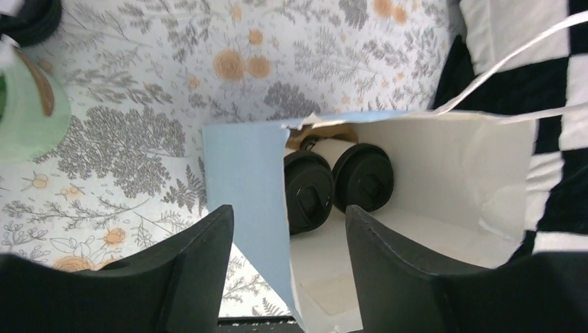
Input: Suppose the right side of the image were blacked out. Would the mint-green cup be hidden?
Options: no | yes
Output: no
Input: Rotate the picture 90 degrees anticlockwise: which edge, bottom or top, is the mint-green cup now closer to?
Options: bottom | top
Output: bottom
